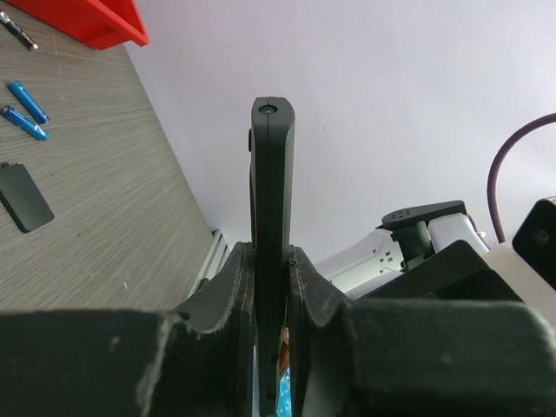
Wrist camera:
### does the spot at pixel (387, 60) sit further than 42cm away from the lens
yes

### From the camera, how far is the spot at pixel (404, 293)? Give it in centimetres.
18.8cm

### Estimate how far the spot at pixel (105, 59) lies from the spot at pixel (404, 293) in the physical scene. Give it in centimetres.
57.4cm

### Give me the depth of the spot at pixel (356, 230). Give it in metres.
0.817m

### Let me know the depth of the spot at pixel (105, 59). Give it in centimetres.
54.2cm

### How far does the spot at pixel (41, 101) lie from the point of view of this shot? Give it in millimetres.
362mm

